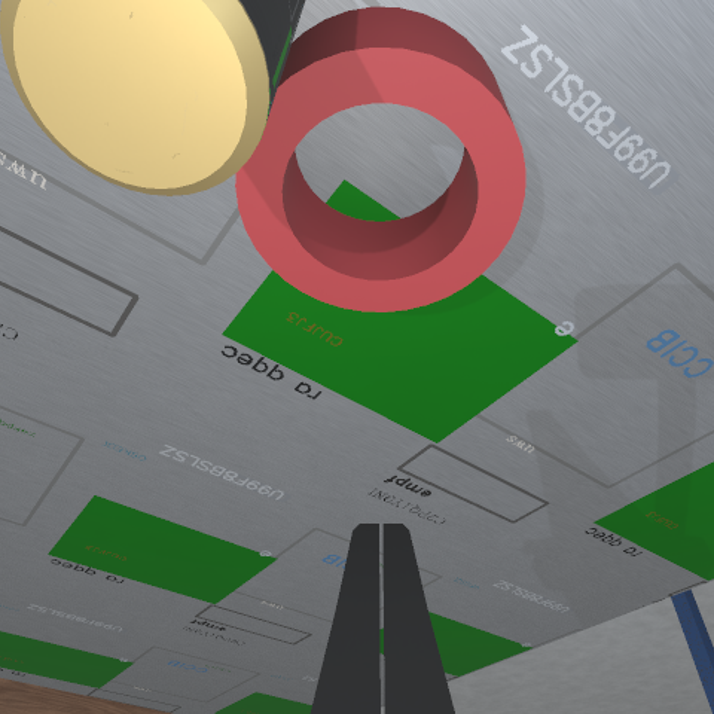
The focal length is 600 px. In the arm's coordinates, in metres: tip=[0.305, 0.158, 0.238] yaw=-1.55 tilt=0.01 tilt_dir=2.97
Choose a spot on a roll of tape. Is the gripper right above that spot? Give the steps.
Roll of tape: at (420, 240)
Where the gripper would land: (378, 120)
Error right in the picture ≈ 0.019 m
Error up in the picture ≈ -0.045 m
Picture right, in the arm's axes = (cos(yaw), sin(yaw)) = (cos(-1.55), sin(-1.55)) = (0.021, -1.000)
Picture up, in the arm's axes = (-sin(yaw), cos(yaw)) = (1.000, 0.021)
Move = error right * picture right + error up * picture up = 0.019 * (0.021, -1.000) + (-0.045) * (1.000, 0.021) = (-0.045, -0.020) m
Target = tip + move = (0.305, 0.158) + (-0.045, -0.020) = (0.260, 0.138) m
Length of the move = sqrt((-0.045)^2 + (-0.020)^2) = 0.049 m
Lined up (within 0.02 m)? 0.049 >= 0.02, so no
